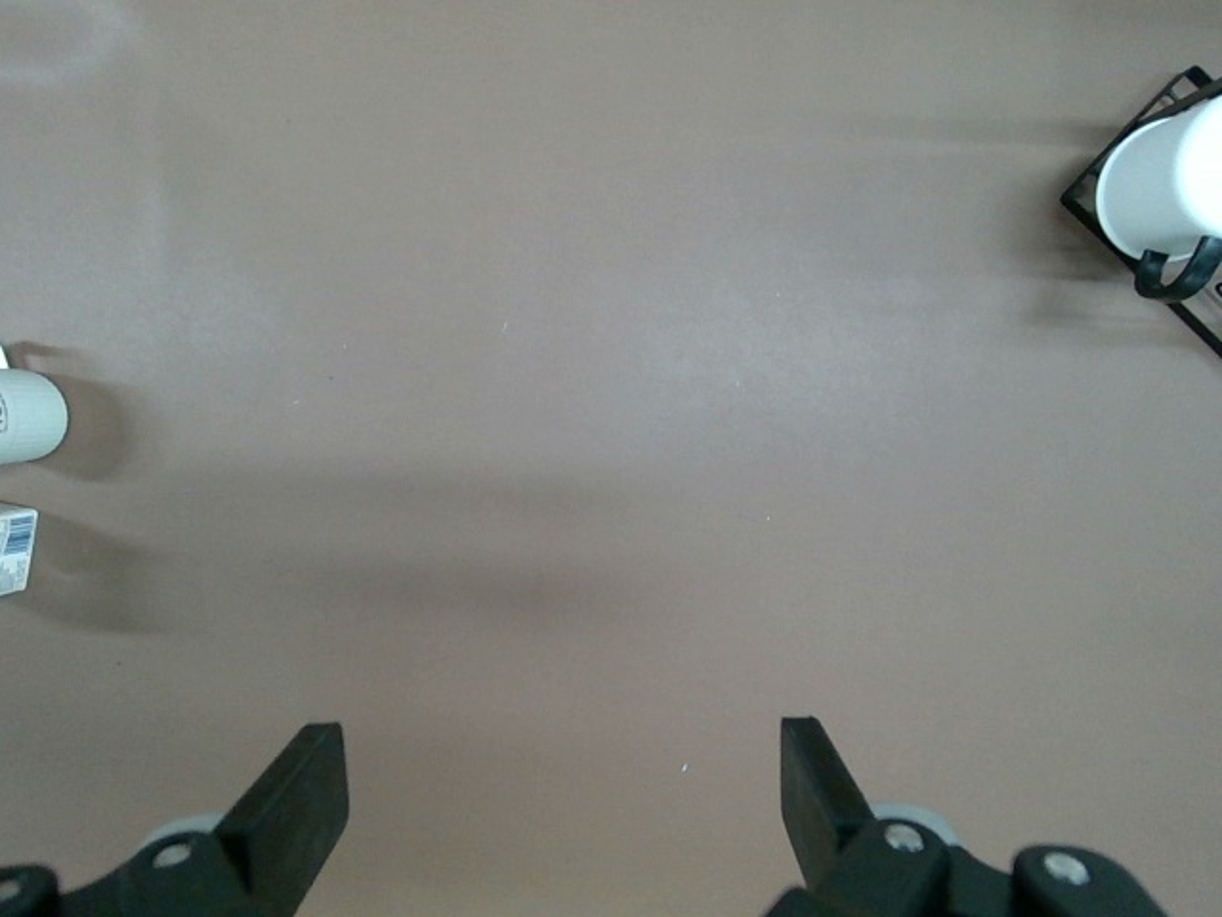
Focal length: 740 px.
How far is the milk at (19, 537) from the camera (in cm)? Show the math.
Actual size ~ 7.6 cm
Edge pixels: (19, 507), (19, 593)
Size in pixels = 593 - 507 = 86 px
Depth = focal length * actual size / size in pixels = 740 * 7.6 / 86 = 65.4 cm
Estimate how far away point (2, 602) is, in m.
0.64
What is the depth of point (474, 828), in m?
0.64
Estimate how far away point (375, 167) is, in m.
0.59
